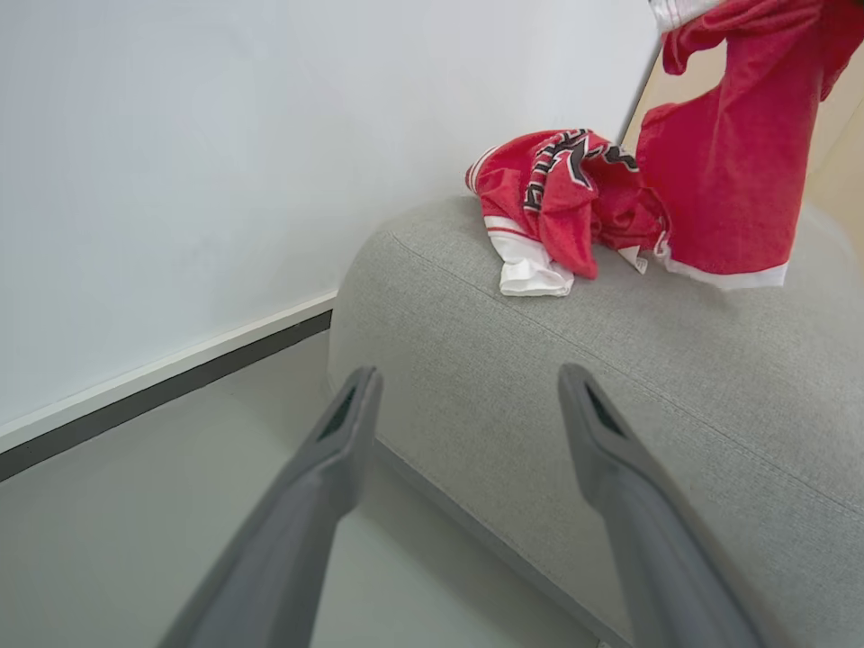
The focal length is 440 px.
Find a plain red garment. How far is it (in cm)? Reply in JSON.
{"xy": [553, 181], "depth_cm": 35.5}
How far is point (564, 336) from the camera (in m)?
0.36
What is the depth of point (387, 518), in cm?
54.8
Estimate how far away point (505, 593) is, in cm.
50.8
